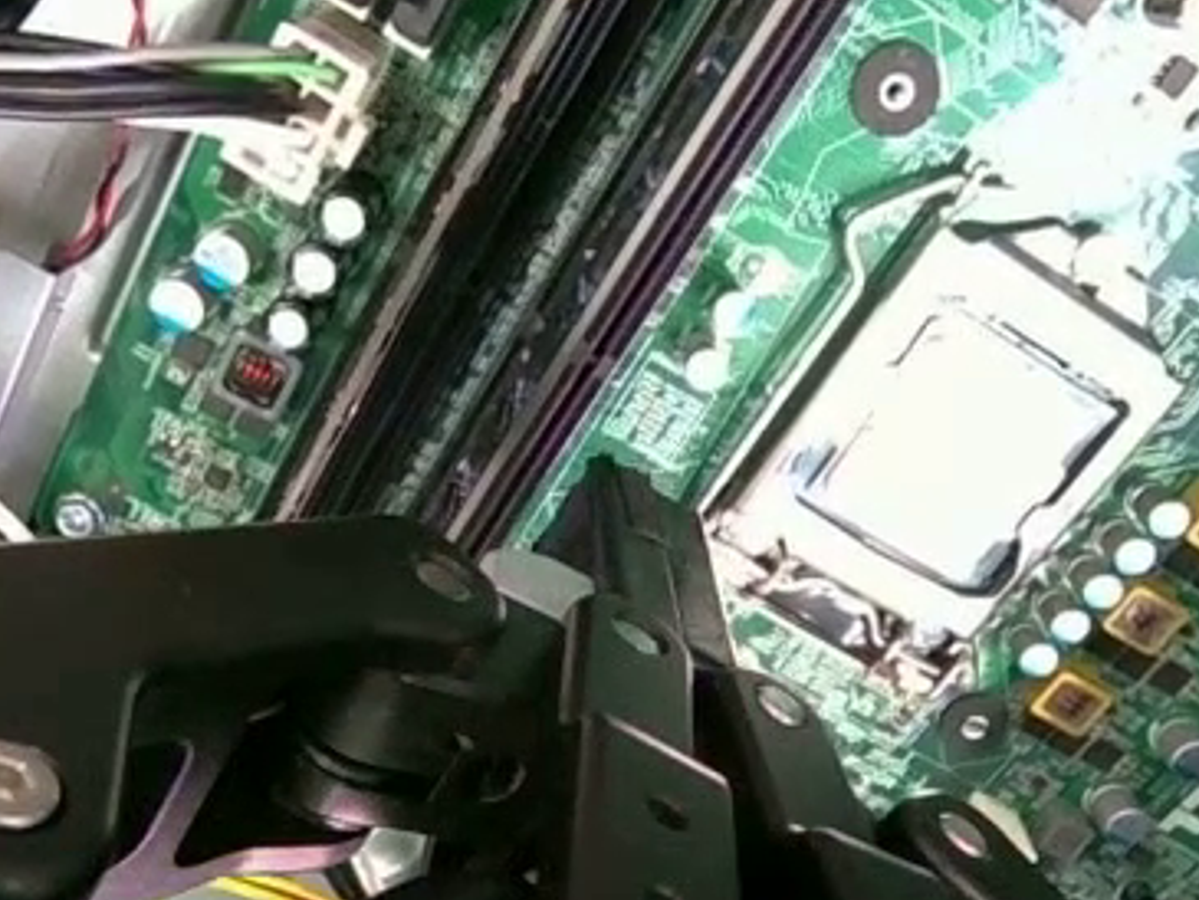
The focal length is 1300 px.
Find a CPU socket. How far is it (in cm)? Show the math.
Position in the image: (967, 418)
Edges: (822, 575), (1080, 290)
Span in the image = √((1080 - 822)² + (575 - 290)²) = 384 px
Real span ≈ 5.6 cm
Depth = focal length × real span / span in the image = 1300 × 5.6 / 384 = 19.0 cm
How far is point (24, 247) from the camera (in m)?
0.20
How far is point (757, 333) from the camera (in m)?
0.19
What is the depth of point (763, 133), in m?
0.18
